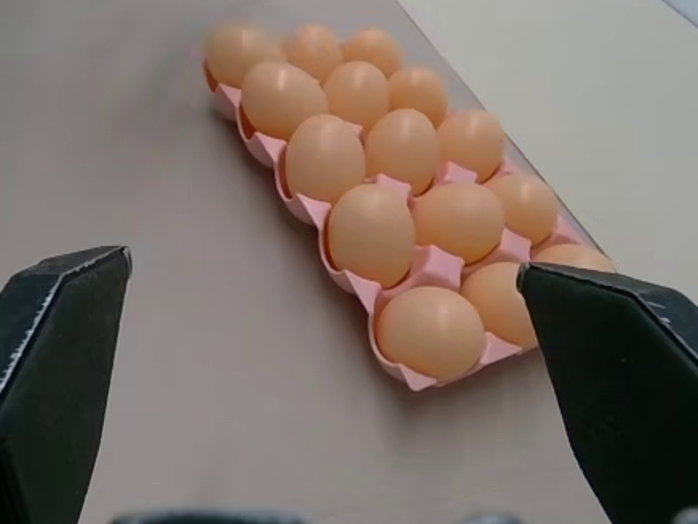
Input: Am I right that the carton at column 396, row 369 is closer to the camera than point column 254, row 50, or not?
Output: Yes
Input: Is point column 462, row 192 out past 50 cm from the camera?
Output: No
